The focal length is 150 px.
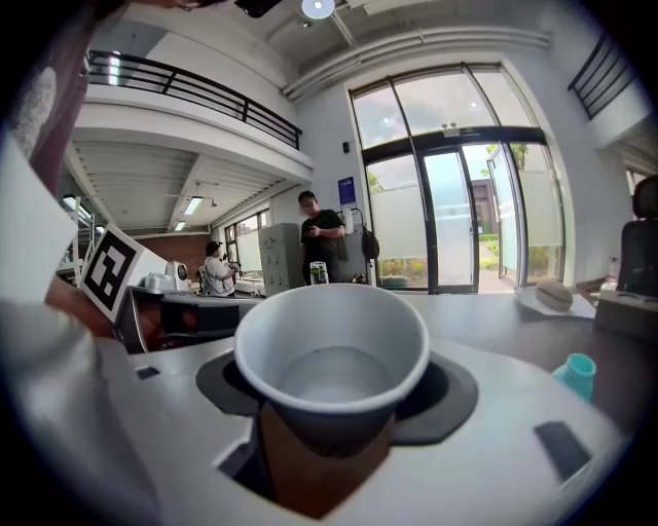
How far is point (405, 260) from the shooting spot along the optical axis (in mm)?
2477

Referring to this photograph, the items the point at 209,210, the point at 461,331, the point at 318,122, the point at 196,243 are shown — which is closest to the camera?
the point at 461,331

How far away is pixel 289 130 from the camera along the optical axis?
267.0 centimetres

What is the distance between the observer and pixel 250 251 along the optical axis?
4.885 metres

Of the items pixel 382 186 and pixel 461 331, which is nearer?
pixel 461 331

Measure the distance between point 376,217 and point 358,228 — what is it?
49.1cm

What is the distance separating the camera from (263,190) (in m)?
3.590

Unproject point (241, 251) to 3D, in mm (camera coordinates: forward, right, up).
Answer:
(5230, -3306, 212)

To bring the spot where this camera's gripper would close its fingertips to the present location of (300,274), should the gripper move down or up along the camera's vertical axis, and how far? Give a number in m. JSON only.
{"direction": "down", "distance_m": 0.325}

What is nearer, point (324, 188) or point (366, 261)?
point (366, 261)

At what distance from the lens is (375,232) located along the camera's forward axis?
105.52 inches

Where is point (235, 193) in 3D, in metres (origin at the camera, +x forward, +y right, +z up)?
(3.471, -2.452, 1.637)

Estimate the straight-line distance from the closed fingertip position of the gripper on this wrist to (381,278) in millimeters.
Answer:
2815

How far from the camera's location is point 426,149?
1.966m

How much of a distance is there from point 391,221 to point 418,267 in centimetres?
91.1

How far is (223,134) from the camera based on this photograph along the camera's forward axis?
140.3 cm

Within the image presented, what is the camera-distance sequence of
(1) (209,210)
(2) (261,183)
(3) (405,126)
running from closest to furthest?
1. (3) (405,126)
2. (2) (261,183)
3. (1) (209,210)

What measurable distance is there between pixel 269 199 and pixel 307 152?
149.6 cm

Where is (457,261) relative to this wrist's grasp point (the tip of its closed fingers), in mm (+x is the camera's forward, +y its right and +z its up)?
(1921, 1975, -18)

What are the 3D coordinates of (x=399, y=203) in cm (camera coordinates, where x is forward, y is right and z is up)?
(240.1, 114.9, 89.2)

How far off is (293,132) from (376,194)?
228.6 cm

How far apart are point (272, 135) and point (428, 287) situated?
3882 mm

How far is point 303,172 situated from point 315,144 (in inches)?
27.44

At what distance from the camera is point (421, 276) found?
7.793ft

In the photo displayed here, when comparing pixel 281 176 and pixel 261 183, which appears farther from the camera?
pixel 261 183

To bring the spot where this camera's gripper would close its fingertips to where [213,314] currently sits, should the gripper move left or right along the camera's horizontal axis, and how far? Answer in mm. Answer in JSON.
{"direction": "left", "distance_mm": 81}

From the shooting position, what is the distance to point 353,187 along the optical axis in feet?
8.064
